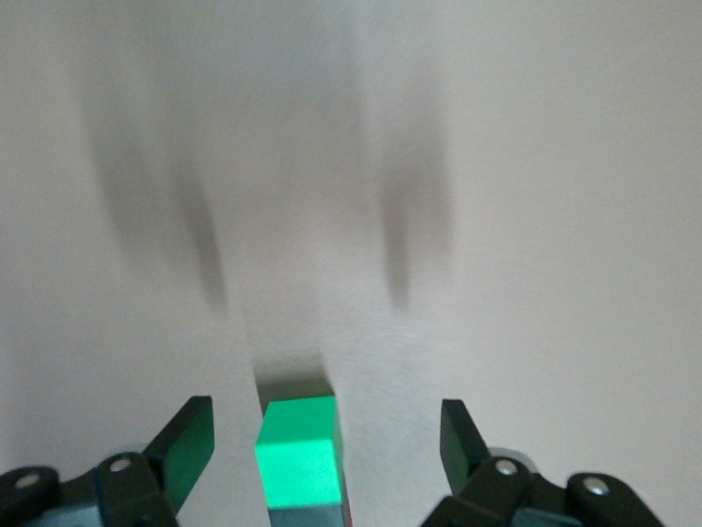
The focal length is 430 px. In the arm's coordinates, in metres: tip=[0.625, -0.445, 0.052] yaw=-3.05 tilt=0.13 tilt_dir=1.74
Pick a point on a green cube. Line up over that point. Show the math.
Green cube: pixel (296, 453)
Going straight down, the gripper lands at: (332, 367)
Error right in the picture ≈ -0.015 m
Error up in the picture ≈ -0.022 m
Picture right, in the arm's axes = (cos(yaw), sin(yaw)) = (cos(-3.05), sin(-3.05)) = (-0.996, -0.091)
Picture up, in the arm's axes = (-sin(yaw), cos(yaw)) = (0.091, -0.996)
Move = error right × picture right + error up × picture up = -0.015 × (-0.996, -0.091) + (-0.022) × (0.091, -0.996) = (0.013, 0.023) m
Target = tip + move = (0.625, -0.445) + (0.013, 0.023) = (0.638, -0.422) m
Distance to move = √(0.013² + 0.023²) = 0.026 m
Lined up before moving (within 0.02 m)? 0.026 ≥ 0.02, so no
